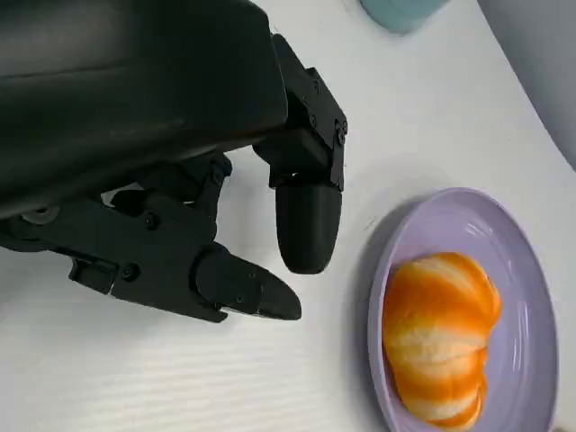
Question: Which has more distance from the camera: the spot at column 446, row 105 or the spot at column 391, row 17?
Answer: the spot at column 446, row 105

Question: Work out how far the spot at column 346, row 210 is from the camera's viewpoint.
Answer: 22.6 centimeters

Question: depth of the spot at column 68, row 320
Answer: 14.3 centimeters

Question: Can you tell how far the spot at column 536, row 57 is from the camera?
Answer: 39.2 centimeters

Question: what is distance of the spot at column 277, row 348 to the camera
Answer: 18.7 centimeters

